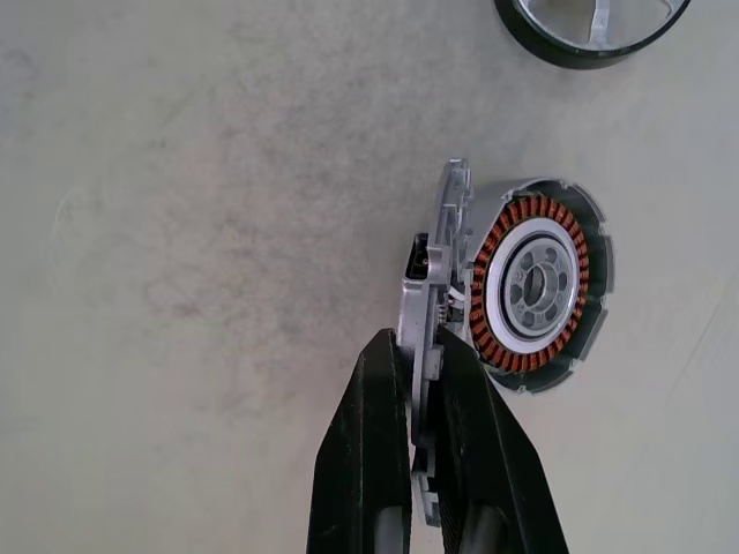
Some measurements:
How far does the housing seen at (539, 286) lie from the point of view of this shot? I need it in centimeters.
Approximately 16.8 cm.

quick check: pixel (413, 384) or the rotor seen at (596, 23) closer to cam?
Pixel (413, 384).

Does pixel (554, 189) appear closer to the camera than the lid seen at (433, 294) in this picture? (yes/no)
No.

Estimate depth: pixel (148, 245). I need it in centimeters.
Approximately 14.0 cm.

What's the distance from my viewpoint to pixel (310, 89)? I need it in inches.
Approximately 5.9 in.

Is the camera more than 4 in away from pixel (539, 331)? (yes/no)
Yes.

